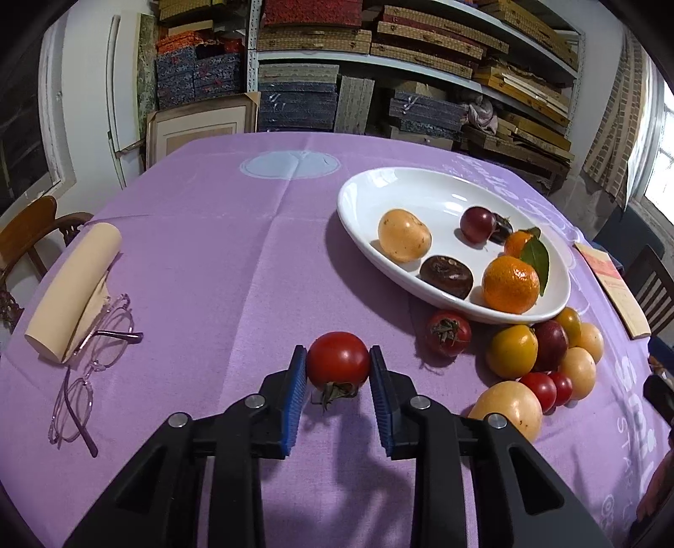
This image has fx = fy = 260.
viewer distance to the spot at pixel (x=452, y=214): 29.6 cm
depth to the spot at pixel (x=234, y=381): 13.7 cm
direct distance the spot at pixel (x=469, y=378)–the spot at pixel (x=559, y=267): 17.7 cm
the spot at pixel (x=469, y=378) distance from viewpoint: 15.0 cm
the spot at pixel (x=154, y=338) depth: 14.7 cm
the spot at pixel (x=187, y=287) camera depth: 18.4 cm
